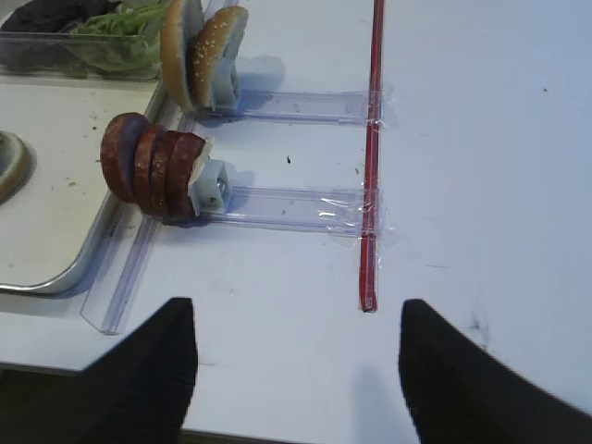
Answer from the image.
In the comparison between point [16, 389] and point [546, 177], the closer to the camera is point [16, 389].
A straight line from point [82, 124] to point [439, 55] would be 35 cm long.
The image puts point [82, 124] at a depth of 41 cm.
